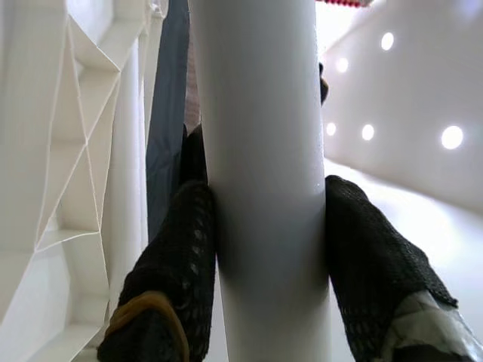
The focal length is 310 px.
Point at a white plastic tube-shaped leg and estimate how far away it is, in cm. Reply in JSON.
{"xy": [255, 47], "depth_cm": 7.0}
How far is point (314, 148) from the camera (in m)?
0.079
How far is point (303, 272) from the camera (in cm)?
7.9
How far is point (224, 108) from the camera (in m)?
0.075
